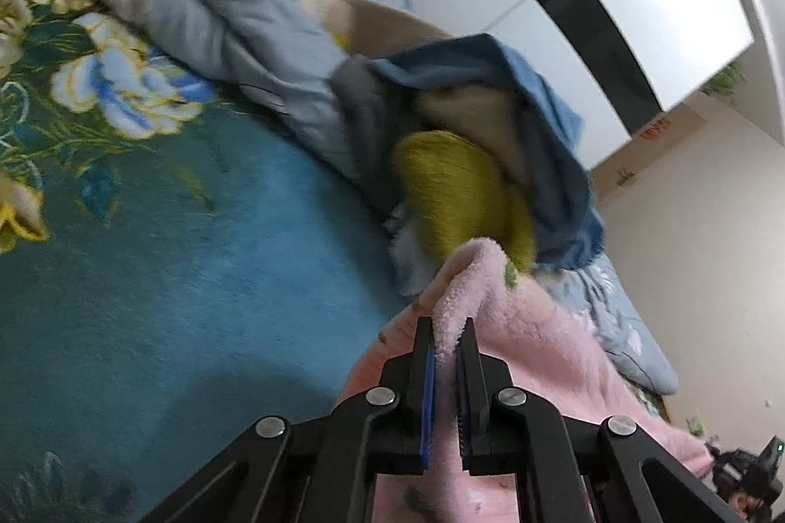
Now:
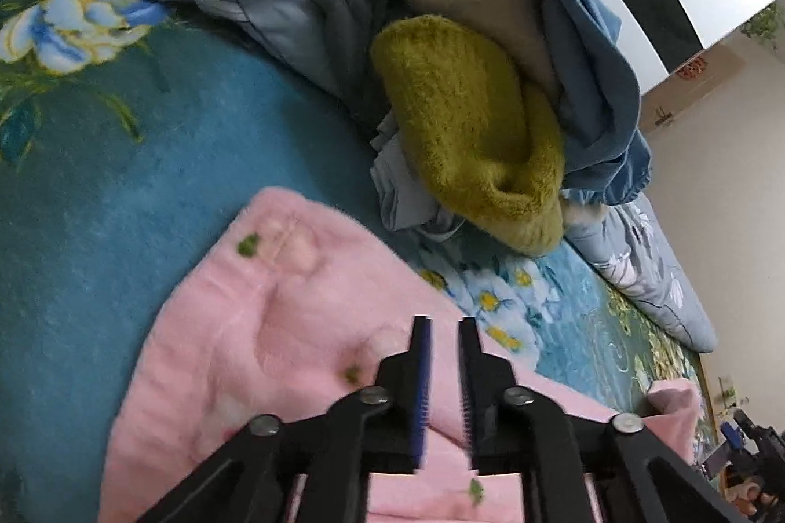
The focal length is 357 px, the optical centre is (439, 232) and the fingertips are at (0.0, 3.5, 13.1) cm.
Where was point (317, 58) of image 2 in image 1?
[344, 152]
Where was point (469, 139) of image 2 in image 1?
[467, 230]
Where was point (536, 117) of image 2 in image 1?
[515, 210]
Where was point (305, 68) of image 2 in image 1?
[333, 159]
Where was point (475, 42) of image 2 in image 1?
[472, 153]
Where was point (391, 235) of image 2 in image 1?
[408, 299]
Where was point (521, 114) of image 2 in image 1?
[504, 208]
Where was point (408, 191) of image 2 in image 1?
[422, 267]
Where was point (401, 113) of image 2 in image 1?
[417, 210]
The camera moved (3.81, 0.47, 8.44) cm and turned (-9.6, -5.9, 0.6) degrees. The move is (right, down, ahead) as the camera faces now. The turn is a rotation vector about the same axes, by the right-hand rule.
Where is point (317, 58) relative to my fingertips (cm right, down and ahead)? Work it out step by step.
Same point in image 1: (344, 152)
Lens distortion: too large to triangulate
Estimated depth ≈ 26.7 cm
Right of the camera ≈ -10.5 cm
Down from the camera ≈ -15.0 cm
Offset = (right, down, depth) - fingertips = (-10.5, -15.0, 26.7) - (0.0, 3.5, 13.1) = (-10.5, -18.5, 13.6) cm
Between the fingers? no
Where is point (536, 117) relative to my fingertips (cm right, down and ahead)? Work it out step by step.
Same point in image 1: (515, 210)
Lens distortion: too large to triangulate
Estimated depth ≈ 25.4 cm
Right of the camera ≈ 7.3 cm
Down from the camera ≈ -8.7 cm
Offset = (right, down, depth) - fingertips = (7.3, -8.7, 25.4) - (0.0, 3.5, 13.1) = (7.3, -12.2, 12.3) cm
Between the fingers? no
